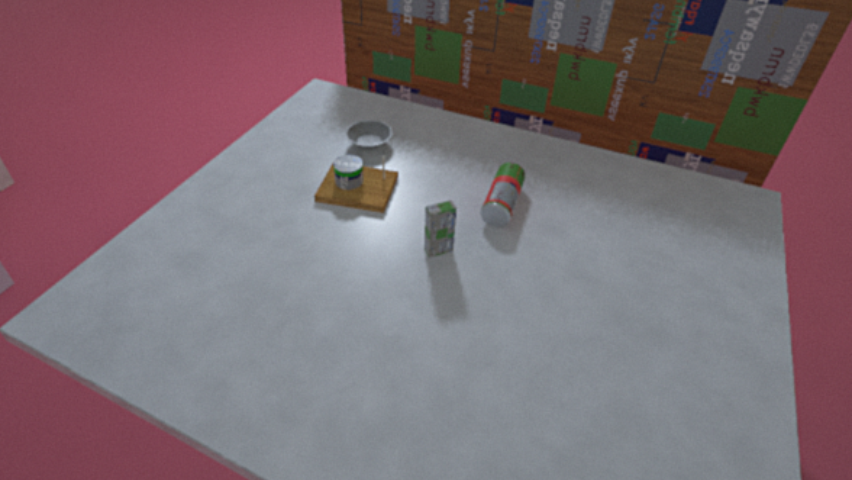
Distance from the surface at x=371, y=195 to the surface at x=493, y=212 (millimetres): 225
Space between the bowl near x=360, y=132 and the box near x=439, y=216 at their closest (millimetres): 279
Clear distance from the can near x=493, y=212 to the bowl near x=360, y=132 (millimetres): 234
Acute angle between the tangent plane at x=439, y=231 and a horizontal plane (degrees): 90
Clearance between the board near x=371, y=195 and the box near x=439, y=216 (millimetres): 115
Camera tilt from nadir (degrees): 45
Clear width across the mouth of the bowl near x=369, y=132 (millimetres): 91
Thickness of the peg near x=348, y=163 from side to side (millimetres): 54
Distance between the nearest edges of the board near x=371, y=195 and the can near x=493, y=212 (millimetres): 172
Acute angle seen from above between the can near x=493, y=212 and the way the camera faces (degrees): 18
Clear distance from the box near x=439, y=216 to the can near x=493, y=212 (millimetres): 76
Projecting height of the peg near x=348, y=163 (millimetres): 42
